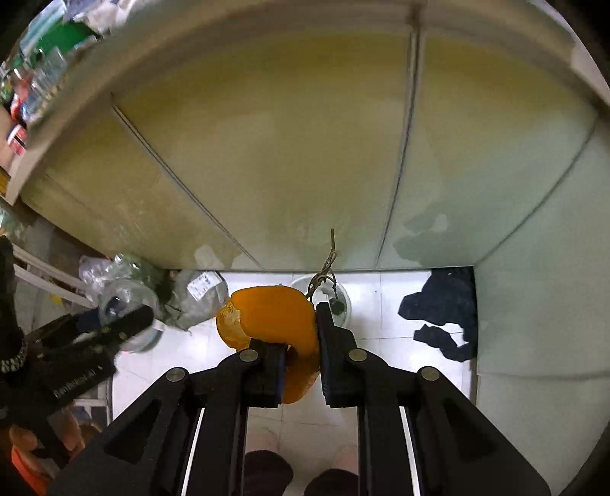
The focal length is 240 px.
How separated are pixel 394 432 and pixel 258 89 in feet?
0.75

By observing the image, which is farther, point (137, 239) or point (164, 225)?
point (137, 239)

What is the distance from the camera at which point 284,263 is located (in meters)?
0.63

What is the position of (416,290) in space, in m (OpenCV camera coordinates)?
(0.365, 0.119, 0.651)

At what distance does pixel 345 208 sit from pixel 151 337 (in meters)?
0.82

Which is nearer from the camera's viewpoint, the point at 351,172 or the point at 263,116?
the point at 263,116

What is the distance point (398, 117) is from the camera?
0.18m

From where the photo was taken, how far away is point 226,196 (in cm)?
32.4

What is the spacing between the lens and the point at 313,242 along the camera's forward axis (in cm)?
46.5

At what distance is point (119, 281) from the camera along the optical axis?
0.61 metres

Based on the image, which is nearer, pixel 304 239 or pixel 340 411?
pixel 304 239

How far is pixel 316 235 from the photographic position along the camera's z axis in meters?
0.44

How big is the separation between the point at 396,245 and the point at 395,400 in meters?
0.44

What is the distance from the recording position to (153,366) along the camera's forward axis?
0.70 meters

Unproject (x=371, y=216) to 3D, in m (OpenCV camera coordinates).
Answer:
(0.116, -0.056, 0.356)

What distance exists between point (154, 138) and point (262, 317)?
24.8cm

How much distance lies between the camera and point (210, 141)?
0.22m
